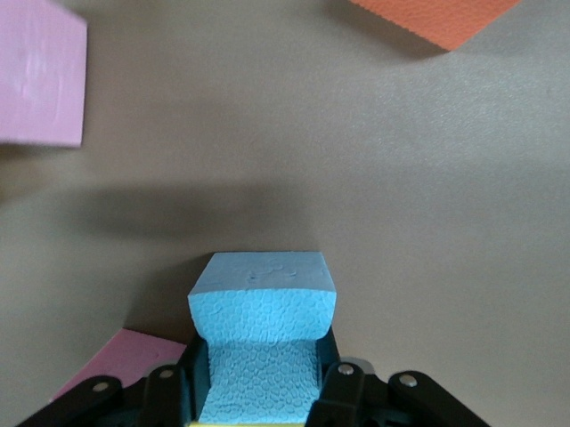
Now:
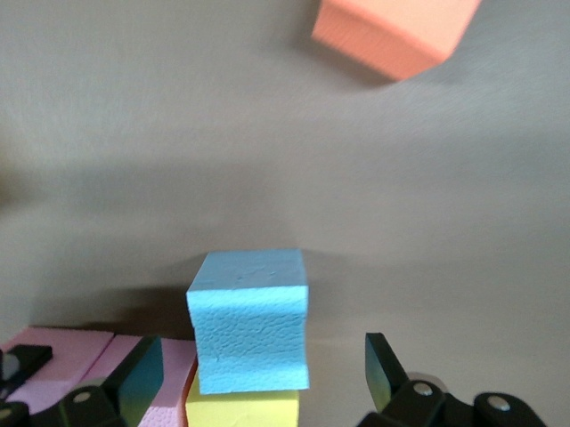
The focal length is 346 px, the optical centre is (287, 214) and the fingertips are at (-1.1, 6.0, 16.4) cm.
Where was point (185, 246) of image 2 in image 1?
[189, 248]
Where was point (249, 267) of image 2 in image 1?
[265, 267]
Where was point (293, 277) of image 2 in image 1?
[317, 279]
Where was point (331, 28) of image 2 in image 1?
out of view
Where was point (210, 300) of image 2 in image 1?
[218, 303]
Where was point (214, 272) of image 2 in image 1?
[221, 273]
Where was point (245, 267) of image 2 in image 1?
[259, 267]
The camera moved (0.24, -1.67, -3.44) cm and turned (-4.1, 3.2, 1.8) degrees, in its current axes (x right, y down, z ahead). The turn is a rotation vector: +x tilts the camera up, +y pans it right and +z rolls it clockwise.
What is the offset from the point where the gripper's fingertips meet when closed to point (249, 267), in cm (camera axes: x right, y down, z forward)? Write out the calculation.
In image 1: (265, 267)
Lens distortion: small
Corrected for the turn = (265, 267) rotated by (4.1, -3.2, -1.8) degrees = (247, 243)
Parallax in y = 243 - 267 = -24 px
Pixels from centre = 243 - 214 = 29 px
Depth = (focal length * move down - pixels from centre * move ahead) / parallax = (346 * (-1.67) - 29 * (-3.44)) / (-24) = (-577.82 - (-99.76)) / (-24) = -478.06 / (-24) = 19.9 cm
Right of the camera = (x - centre x) * depth / focal length = (249 - 287) * 19.9 / 346 = -2.2 cm
Down from the camera = (y - centre y) * depth / focal length = (267 - 214) * 19.9 / 346 = 3.0 cm
Offset = (right, down, depth) - fingertips = (-2.2, 3.0, 19.9) - (-1.1, 6.0, 16.4) = (-1.1, -3.0, 3.5) cm
Between the fingers? no
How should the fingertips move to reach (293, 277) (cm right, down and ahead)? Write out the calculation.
In image 1: (317, 279)
Lens distortion: small
Corrected for the turn = (317, 279) rotated by (4.1, -3.2, -1.8) degrees = (299, 253)
Parallax in y = 253 - 277 = -24 px
Pixels from centre = 253 - 214 = 39 px
Depth = (focal length * move down - pixels from centre * move ahead) / parallax = (346 * (-1.67) - 39 * (-3.44)) / (-24) = (-577.82 - (-134.16)) / (-24) = -443.66 / (-24) = 18.5 cm
Right of the camera = (x - centre x) * depth / focal length = (293 - 287) * 18.5 / 346 = 0.3 cm
Down from the camera = (y - centre y) * depth / focal length = (277 - 214) * 18.5 / 346 = 3.4 cm
Offset = (right, down, depth) - fingertips = (0.3, 3.4, 18.5) - (-1.1, 6.0, 16.4) = (1.4, -2.6, 2.1) cm
Between the fingers? no
